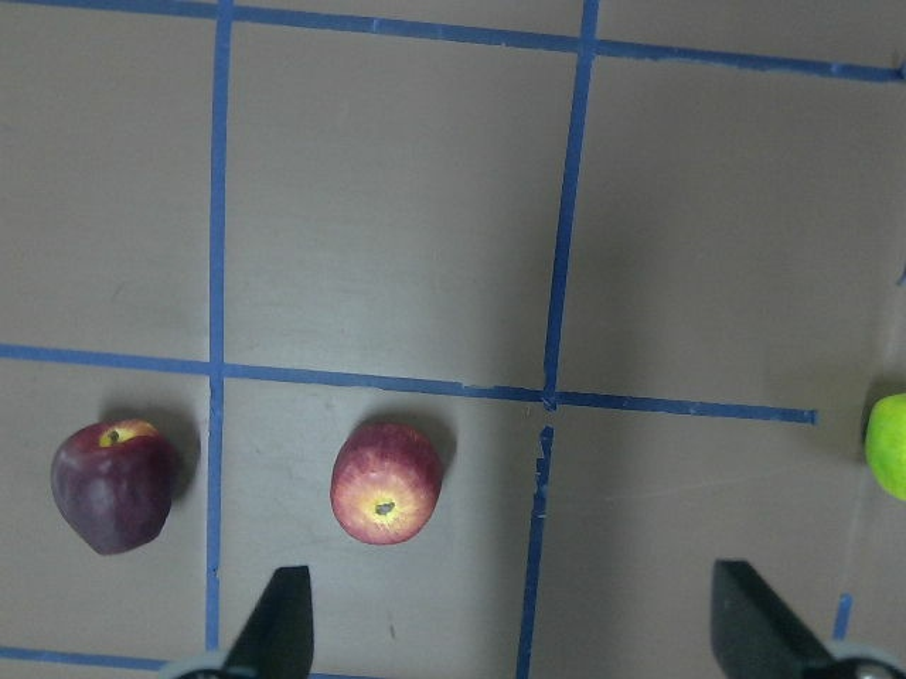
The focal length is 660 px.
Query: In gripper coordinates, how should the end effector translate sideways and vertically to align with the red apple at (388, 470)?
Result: In the gripper's own frame, pointing the fingers straight at the red apple at (388, 470) calls for a shift of 5.8 cm left and 5.3 cm down.
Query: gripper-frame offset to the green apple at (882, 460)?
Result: You'd move 26.8 cm right, 5.2 cm down and 27.1 cm forward.
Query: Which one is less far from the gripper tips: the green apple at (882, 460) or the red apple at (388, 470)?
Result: Closest is the red apple.
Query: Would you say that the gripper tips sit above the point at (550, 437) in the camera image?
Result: No.
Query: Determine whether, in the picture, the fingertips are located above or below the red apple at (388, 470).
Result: In the picture, the fingertips are below the red apple at (388, 470).
